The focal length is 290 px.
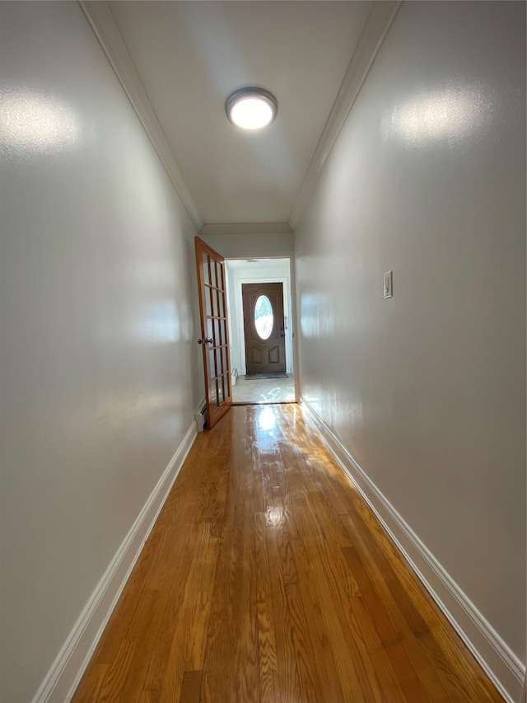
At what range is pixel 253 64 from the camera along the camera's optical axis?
144 cm

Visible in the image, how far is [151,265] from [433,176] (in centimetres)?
148

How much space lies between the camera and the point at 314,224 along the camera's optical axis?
2645mm

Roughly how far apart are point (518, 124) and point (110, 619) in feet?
6.12

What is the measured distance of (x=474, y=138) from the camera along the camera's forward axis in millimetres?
799

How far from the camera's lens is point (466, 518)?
888 mm

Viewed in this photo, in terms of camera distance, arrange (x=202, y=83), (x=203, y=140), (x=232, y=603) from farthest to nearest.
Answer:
(x=203, y=140) → (x=202, y=83) → (x=232, y=603)

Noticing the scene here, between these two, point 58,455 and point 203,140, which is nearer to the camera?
point 58,455

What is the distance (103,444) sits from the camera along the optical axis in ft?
3.53

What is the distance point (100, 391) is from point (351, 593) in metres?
1.18

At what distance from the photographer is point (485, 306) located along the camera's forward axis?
0.79 metres

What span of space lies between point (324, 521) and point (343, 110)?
2.25 meters

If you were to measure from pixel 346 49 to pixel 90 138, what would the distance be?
1233mm

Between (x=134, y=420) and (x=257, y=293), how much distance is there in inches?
219

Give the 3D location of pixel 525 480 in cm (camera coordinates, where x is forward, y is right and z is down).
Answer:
(69, 62, 30)

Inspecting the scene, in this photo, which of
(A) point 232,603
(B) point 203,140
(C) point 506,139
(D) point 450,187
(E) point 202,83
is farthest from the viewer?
(B) point 203,140

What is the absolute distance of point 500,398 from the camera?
76 cm

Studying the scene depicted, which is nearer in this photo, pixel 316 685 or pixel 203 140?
pixel 316 685

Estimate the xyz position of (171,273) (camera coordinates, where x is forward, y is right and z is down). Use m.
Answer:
(2.29, -0.72, -0.61)

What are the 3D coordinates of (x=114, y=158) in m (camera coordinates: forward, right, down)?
(1.31, -0.66, -0.86)

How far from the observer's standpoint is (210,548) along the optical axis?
1.34 meters

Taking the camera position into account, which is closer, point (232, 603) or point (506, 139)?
point (506, 139)

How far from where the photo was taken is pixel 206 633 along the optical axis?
0.96 m
